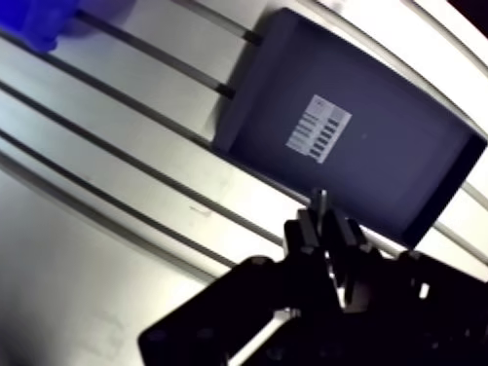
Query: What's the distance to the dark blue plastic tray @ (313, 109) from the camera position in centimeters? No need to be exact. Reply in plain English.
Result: From where the picture was taken, the dark blue plastic tray @ (313, 109) is about 30 centimetres away.
